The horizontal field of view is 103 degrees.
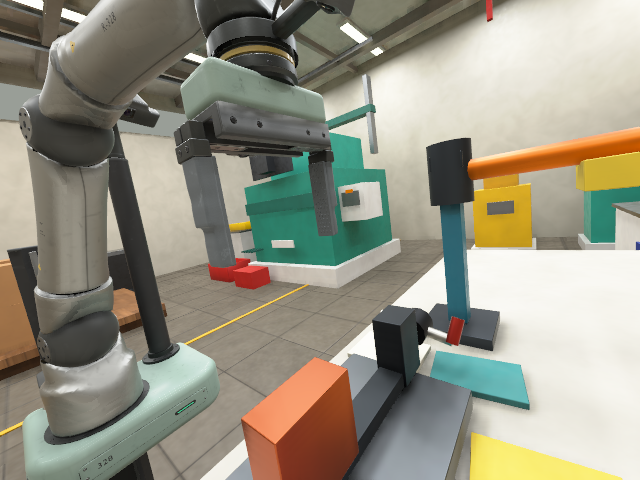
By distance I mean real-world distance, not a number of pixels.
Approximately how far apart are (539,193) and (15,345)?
26.743 ft

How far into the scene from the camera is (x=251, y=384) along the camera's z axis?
1946mm

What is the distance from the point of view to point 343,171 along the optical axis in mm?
4173

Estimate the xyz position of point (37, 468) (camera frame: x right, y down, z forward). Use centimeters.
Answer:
(-45.3, 36.6, 41.1)

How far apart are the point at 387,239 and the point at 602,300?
15.064 feet

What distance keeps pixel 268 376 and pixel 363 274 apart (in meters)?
2.654

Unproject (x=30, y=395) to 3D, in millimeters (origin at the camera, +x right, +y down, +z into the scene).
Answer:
(-2495, 1340, 2209)

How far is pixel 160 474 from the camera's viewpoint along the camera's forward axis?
1.339m

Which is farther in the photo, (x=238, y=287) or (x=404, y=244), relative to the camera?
(x=404, y=244)

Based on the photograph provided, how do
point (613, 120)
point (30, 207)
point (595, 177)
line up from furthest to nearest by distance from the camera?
point (30, 207), point (613, 120), point (595, 177)

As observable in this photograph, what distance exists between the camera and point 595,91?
435.0cm

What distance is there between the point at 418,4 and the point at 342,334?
20.334ft

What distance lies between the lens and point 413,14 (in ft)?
16.589

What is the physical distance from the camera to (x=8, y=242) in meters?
4.923

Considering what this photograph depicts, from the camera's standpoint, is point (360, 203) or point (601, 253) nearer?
point (601, 253)

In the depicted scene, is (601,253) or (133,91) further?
(601,253)

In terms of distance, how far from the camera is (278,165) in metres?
4.132

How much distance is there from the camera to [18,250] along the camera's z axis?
52.5 cm

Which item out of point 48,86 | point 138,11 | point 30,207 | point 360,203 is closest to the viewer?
point 138,11

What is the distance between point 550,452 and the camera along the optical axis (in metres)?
0.388

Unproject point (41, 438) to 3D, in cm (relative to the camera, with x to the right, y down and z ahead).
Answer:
(-50.4, 35.9, 46.4)

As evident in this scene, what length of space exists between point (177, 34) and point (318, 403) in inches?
15.75

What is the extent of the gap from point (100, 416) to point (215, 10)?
652mm
